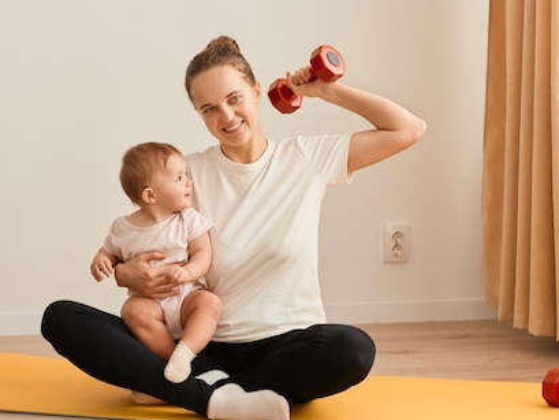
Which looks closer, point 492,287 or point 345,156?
point 345,156

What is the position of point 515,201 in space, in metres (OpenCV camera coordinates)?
(0.69, -0.02, 3.19)

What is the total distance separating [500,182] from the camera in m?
3.38

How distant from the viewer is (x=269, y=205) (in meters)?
2.30

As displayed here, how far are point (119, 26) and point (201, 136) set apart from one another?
42 centimetres

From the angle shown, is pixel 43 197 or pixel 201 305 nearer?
pixel 201 305

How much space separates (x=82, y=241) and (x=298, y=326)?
1.25 m

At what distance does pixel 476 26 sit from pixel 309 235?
5.02ft

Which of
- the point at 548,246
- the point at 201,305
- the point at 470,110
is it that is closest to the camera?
the point at 201,305

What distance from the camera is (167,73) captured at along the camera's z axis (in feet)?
11.0

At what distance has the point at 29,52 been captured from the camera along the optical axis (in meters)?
3.26

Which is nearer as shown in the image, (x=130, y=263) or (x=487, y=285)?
(x=130, y=263)

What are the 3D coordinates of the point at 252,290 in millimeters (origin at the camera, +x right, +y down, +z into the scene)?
(-57, 168, 2267)

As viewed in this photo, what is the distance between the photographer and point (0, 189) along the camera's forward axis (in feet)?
10.7

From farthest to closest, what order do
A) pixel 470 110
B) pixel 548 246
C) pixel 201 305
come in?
pixel 470 110 → pixel 548 246 → pixel 201 305

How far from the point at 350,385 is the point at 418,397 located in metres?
0.32

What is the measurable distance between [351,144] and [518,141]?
1014 millimetres

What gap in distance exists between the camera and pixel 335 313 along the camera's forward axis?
11.6 feet

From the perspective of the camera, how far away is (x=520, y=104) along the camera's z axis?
316 cm

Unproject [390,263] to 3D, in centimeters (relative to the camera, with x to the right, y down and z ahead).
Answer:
(36, 17, 358)

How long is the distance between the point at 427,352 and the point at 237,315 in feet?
3.08

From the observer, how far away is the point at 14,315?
3281 millimetres

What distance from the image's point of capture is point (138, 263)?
2199 mm
